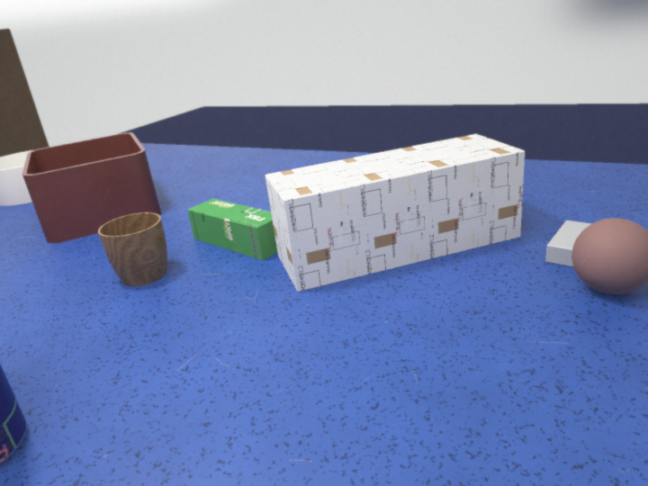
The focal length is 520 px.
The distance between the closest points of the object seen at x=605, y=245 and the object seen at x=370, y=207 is 8 centimeters.
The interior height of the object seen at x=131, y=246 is 5 centimeters.
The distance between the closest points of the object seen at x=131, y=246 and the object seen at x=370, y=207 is 10 centimeters.
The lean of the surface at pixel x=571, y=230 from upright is 90°.
